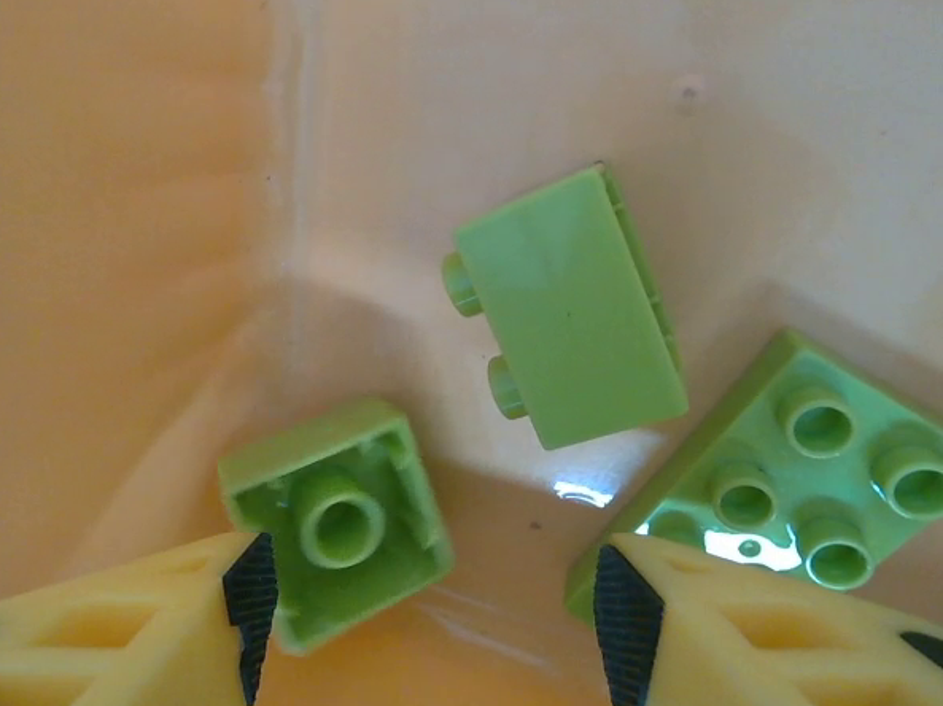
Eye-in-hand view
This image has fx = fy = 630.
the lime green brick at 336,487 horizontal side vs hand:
left
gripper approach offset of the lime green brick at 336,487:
15 millimetres
